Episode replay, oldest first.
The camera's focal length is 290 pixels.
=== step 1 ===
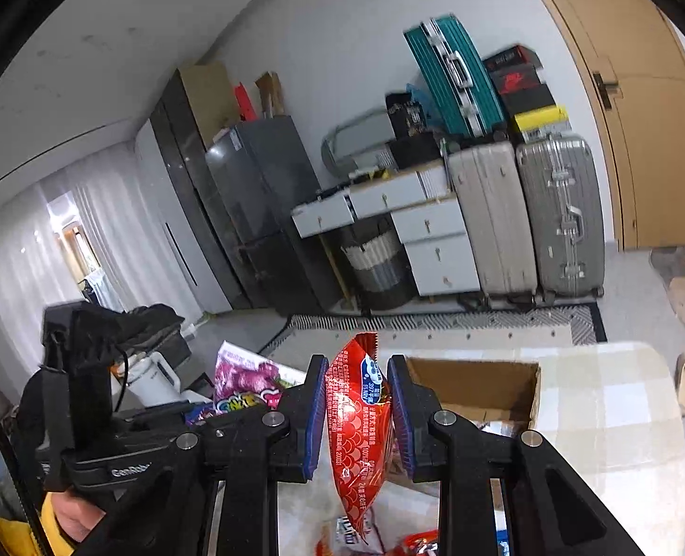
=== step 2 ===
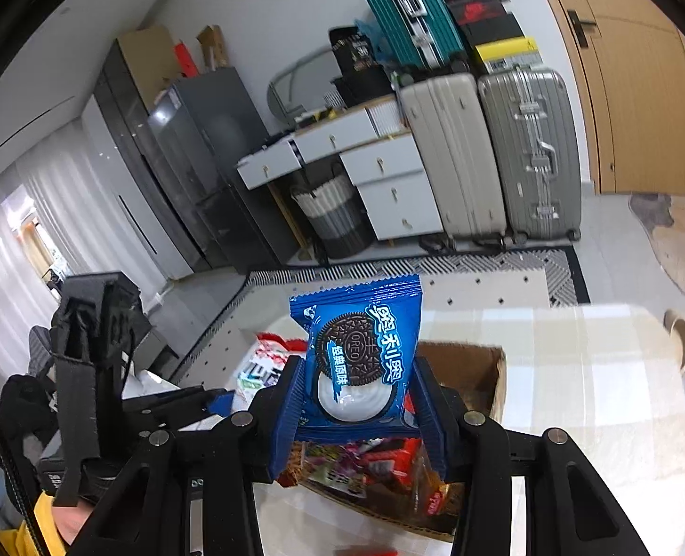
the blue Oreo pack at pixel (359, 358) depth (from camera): 0.11 m.
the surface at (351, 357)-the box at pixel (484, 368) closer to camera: The surface at (351, 357).
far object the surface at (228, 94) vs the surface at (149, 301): The surface at (149, 301).
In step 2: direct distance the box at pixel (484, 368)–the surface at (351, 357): 0.18 m.
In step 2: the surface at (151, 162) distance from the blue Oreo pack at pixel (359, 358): 2.84 m.
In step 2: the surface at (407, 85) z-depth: 1.02 m.
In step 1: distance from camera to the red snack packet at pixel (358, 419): 0.10 m.
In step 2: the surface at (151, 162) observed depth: 2.06 m.
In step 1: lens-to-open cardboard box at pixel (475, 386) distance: 0.35 m.
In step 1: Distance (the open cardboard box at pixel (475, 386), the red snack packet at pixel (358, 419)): 0.33 m.
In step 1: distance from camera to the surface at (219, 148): 2.00 m.
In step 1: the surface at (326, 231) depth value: 1.96 m.
